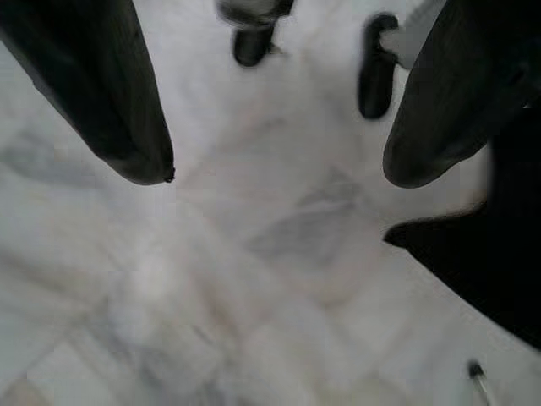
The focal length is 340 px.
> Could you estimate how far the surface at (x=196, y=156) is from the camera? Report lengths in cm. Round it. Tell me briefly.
Estimated at 64 cm.
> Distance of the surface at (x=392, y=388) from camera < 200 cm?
yes
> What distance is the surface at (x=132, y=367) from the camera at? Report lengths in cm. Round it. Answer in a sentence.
It's 68 cm away.
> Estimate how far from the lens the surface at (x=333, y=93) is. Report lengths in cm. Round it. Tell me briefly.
Estimated at 64 cm.
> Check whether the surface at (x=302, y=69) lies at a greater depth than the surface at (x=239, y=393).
no
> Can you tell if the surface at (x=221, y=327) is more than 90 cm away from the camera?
no
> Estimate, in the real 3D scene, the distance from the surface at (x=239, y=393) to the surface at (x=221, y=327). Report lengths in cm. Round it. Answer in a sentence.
My estimate is 16 cm.
